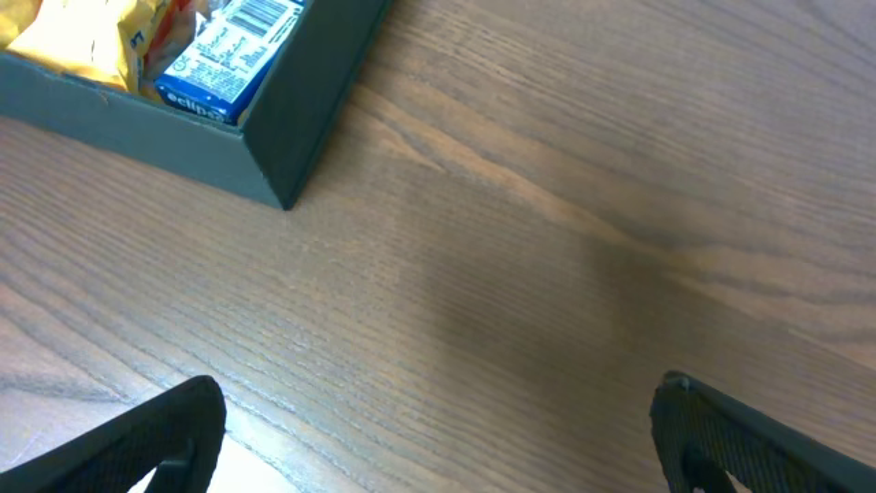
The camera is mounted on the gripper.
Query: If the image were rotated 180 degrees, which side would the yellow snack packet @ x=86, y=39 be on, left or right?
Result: Right
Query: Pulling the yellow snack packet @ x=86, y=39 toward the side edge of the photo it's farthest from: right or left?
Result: Right
